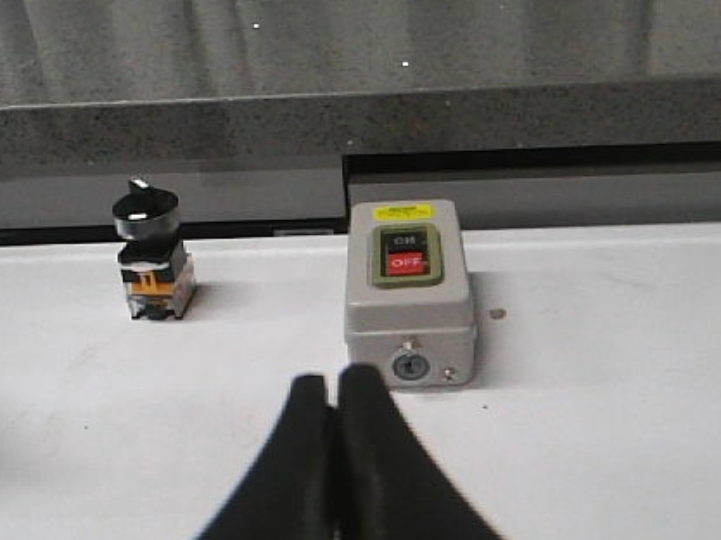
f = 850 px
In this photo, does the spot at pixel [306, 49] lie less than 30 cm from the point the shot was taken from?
no
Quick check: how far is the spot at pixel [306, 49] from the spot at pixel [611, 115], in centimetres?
20.5
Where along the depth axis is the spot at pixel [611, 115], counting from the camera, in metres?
0.478
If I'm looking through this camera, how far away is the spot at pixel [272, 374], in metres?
0.421
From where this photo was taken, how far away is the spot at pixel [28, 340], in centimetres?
45.8
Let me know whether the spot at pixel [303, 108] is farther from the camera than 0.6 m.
no
